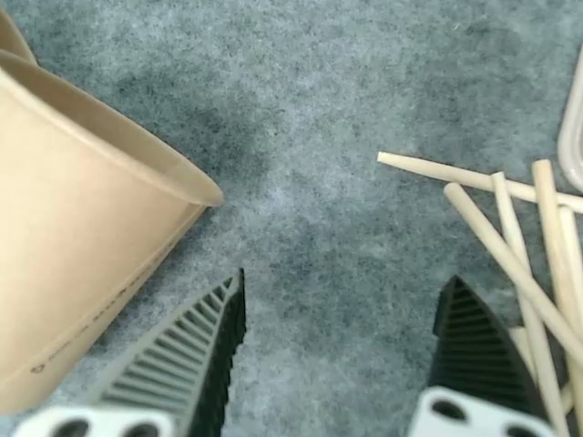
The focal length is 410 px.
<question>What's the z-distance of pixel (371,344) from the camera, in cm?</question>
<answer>14.7 cm.</answer>
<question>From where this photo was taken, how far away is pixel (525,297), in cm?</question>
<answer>I'd say 13.7 cm.</answer>
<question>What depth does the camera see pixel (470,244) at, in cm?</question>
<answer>Estimated at 14.9 cm.</answer>
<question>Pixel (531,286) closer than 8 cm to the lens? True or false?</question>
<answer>false</answer>
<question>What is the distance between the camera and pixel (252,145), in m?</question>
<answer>It's 0.164 m away.</answer>
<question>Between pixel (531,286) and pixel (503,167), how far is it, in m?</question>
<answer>My estimate is 0.045 m.</answer>
